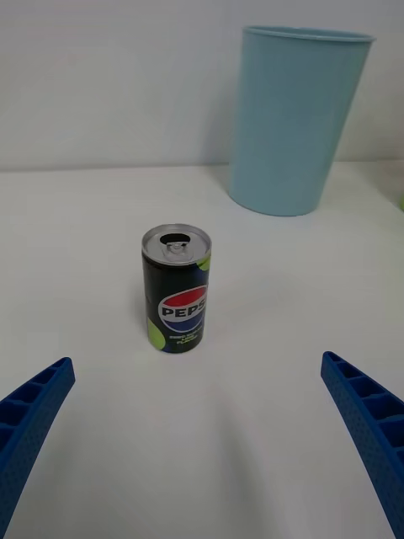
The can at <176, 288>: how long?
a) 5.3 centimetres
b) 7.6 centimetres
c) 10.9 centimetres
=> c) 10.9 centimetres
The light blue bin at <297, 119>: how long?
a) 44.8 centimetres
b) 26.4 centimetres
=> b) 26.4 centimetres
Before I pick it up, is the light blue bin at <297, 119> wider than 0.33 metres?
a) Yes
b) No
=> b) No
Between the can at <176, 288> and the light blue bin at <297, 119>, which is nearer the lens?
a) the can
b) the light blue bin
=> a) the can
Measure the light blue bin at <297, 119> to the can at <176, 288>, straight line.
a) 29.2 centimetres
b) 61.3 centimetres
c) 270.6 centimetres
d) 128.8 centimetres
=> a) 29.2 centimetres
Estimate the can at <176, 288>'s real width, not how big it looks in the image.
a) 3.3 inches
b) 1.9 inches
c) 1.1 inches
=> b) 1.9 inches
